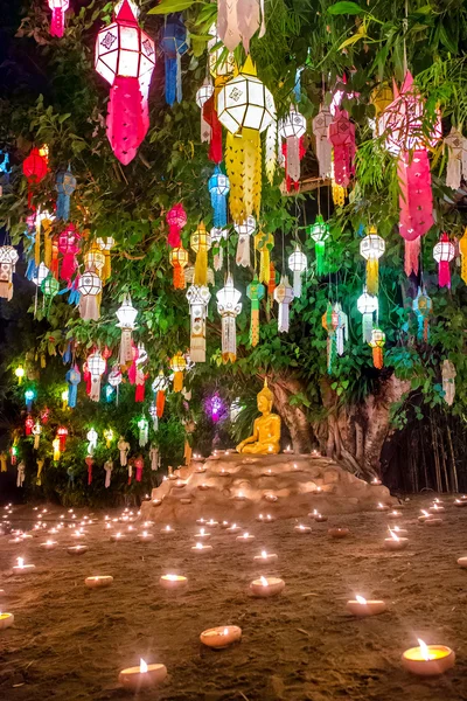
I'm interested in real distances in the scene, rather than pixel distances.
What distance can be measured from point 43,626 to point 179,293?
6187 mm

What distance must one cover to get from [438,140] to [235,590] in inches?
108

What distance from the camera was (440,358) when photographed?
8.63 m

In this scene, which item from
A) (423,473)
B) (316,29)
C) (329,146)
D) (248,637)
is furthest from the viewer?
(423,473)

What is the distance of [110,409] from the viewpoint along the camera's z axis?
15.5m

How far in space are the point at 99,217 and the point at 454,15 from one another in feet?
12.2

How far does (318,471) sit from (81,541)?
3.09 meters

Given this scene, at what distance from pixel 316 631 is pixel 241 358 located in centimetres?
698

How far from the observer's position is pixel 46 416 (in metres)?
16.4

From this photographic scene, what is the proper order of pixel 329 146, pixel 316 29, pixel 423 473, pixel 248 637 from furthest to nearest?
pixel 423 473, pixel 329 146, pixel 316 29, pixel 248 637

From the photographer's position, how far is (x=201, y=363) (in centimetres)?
963

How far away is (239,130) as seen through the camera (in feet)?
8.09

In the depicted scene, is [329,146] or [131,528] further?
[131,528]

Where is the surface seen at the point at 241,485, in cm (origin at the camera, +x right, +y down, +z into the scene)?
(9, 168, 698)

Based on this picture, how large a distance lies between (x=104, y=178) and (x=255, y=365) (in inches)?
164

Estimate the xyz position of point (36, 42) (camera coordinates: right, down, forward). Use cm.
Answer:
(-224, -350, 638)

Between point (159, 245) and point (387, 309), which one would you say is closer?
point (159, 245)

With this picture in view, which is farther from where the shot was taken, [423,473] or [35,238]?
[423,473]

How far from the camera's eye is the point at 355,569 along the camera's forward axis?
3.23 m

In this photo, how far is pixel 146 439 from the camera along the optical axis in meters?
13.6

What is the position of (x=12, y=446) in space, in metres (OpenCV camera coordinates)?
(-6.73, 2.93, 17.09)

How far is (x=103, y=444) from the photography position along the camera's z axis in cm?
1549

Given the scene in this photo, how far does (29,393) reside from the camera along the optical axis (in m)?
15.7
